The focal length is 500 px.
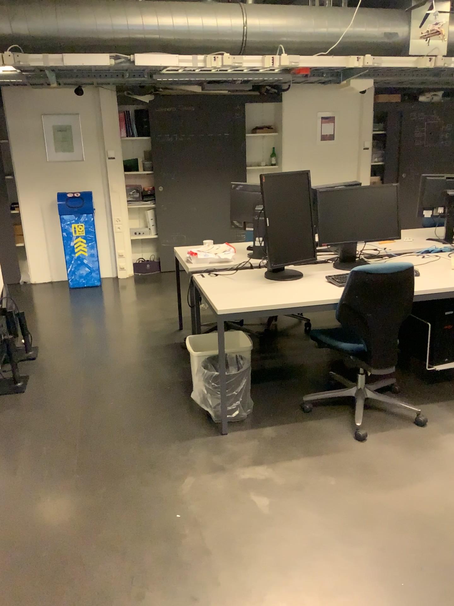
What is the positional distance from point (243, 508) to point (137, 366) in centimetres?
169

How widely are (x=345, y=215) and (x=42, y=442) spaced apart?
88.8 inches

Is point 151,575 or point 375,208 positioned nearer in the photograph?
point 151,575

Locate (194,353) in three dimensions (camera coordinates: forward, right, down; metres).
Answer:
(3.12, -0.20, 0.35)

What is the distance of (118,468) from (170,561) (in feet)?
2.23

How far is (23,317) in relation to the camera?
4.36m

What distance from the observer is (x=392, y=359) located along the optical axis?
9.07ft

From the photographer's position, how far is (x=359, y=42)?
4.28m

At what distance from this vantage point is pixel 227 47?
427cm

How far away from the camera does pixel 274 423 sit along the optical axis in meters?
2.88

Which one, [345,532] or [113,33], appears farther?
[113,33]

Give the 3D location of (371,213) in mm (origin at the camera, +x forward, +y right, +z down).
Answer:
(3250, 939, -538)

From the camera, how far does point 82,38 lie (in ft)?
13.3

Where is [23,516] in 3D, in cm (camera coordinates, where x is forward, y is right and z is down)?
(219, -88, 96)

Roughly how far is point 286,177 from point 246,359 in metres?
1.13

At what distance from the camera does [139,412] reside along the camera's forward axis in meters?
3.03

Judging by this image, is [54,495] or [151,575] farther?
[54,495]

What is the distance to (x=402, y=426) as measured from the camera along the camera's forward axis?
279cm

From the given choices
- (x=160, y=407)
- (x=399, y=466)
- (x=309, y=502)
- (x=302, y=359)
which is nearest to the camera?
(x=309, y=502)

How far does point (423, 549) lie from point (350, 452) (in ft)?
2.18

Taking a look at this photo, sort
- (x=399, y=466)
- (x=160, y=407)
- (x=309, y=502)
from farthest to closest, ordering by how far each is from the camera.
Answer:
(x=160, y=407)
(x=399, y=466)
(x=309, y=502)

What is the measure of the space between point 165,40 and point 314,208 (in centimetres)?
212

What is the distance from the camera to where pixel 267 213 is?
9.58ft
